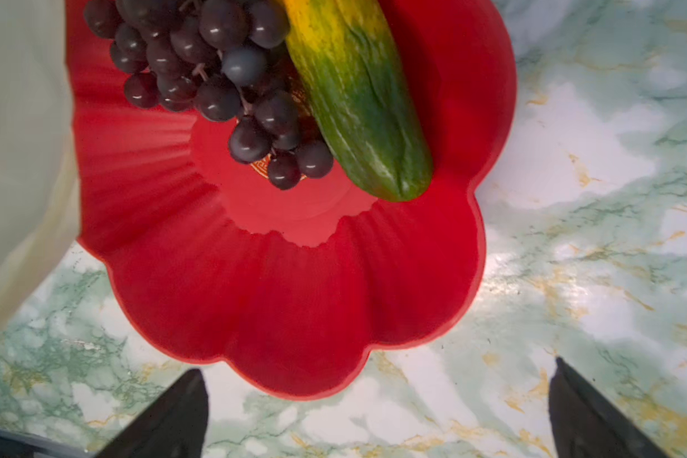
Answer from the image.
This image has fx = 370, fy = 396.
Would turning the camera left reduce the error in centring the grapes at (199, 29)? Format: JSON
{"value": "yes"}
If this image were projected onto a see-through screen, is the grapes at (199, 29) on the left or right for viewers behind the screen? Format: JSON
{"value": "right"}
